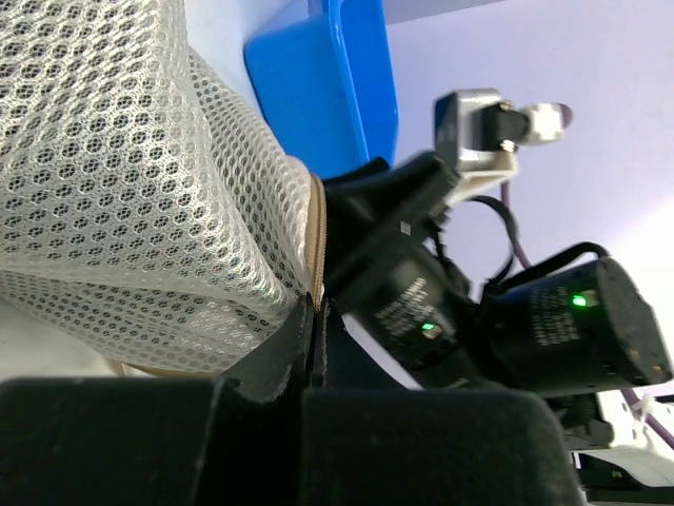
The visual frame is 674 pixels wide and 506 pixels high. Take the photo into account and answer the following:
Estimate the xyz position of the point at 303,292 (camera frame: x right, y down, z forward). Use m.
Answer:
(-0.011, 0.013, 0.149)

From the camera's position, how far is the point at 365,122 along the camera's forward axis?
849 mm

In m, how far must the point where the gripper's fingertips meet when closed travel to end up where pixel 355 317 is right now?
0.06

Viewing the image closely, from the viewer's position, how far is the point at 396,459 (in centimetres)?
3.0

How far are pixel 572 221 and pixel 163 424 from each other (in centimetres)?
86.1

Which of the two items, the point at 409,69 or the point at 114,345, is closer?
the point at 114,345

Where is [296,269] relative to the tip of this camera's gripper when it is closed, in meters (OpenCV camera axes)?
(-0.008, -0.013, 0.001)

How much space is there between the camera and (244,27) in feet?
1.60

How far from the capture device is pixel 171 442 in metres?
0.03

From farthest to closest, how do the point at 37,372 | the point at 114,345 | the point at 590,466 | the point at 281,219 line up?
the point at 590,466 > the point at 37,372 > the point at 114,345 > the point at 281,219

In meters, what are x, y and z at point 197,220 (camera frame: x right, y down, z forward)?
(-0.044, -0.011, 0.133)

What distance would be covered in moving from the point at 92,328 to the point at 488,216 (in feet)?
2.48

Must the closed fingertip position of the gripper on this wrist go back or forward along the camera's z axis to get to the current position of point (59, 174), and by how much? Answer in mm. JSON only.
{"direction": "back", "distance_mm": 28}

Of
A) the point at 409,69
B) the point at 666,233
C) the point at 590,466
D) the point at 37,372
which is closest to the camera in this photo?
the point at 37,372

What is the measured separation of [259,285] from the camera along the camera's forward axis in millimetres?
146

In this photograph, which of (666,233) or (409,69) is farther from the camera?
(409,69)

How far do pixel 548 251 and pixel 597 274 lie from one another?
671 millimetres

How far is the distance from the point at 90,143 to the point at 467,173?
6.20 inches

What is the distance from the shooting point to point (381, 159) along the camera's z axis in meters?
0.26

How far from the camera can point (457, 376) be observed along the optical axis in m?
0.21

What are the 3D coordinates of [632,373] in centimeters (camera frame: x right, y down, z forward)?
(11.5, 4.6, 15.8)

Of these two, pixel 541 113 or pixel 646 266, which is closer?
pixel 541 113

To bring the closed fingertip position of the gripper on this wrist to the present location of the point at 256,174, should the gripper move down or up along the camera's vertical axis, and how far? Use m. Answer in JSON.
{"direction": "up", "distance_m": 0.049}

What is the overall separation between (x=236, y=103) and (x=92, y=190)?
0.254 ft

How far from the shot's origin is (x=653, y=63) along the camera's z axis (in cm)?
72.2

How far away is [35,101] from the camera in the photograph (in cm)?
11.8
